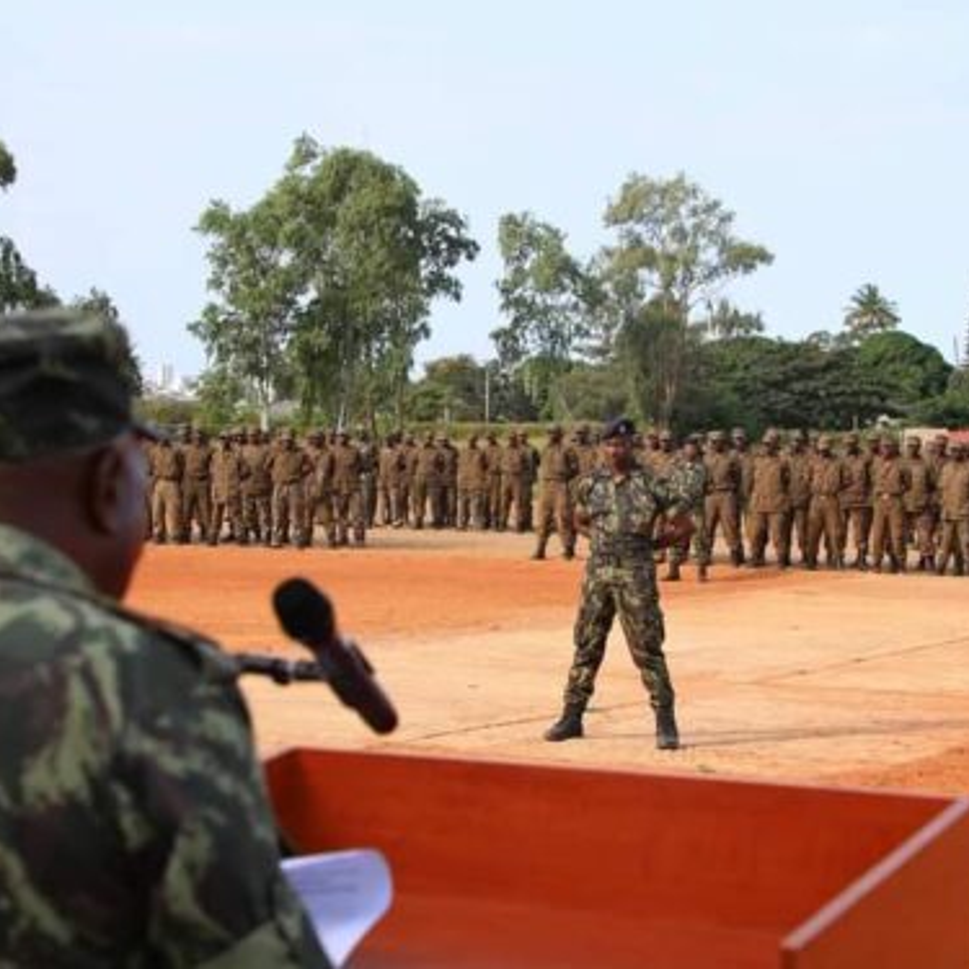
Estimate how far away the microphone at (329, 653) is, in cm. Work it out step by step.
Edge pixels: (280, 582), (396, 727)
Physical span across the view ≈ 22.9 cm
Span in pixels = sqrt((396 - 280)^2 + (727 - 582)^2) = 186 px
Focal length ≈ 2100 px
Depth = focal length * physical span / span in pixels = 2100 * 22.9 / 186 = 258.5 cm
